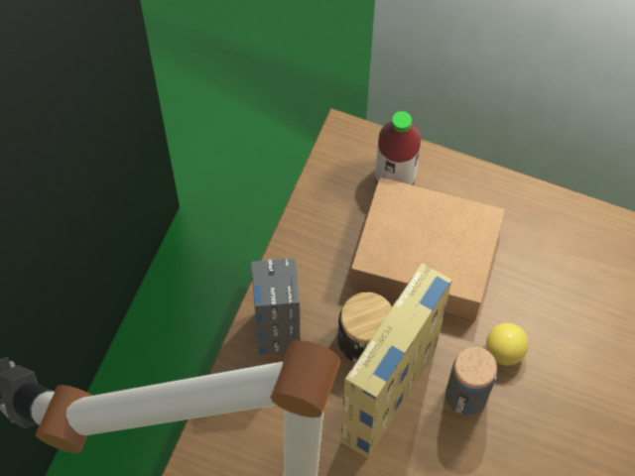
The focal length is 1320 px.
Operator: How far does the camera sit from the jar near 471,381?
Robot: About 6 feet.
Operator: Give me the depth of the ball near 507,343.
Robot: About 7 feet.
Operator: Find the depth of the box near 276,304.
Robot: About 6 feet.
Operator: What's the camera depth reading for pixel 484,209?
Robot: About 7 feet.
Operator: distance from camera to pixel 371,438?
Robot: About 6 feet.
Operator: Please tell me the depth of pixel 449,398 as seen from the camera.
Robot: About 7 feet.
